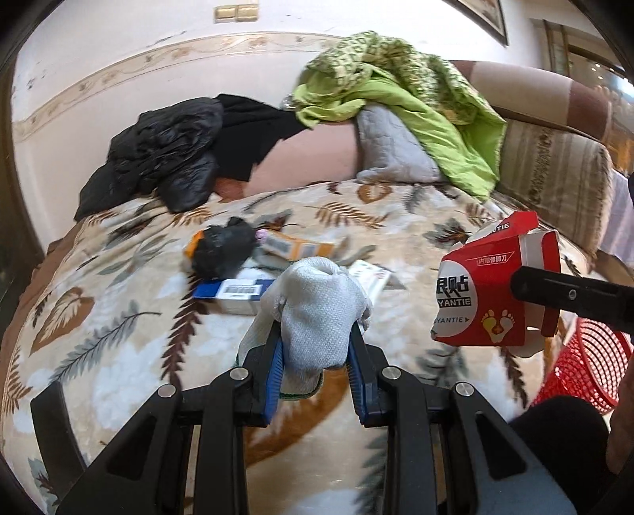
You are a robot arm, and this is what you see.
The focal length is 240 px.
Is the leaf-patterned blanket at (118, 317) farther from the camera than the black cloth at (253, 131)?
no
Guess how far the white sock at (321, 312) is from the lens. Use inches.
3.5 inches
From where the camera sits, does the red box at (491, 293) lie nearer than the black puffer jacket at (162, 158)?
yes
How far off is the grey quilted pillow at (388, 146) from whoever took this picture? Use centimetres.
63.7 centimetres
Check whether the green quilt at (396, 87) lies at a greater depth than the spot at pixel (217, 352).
yes
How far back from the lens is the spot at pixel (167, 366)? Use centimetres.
20.1 centimetres
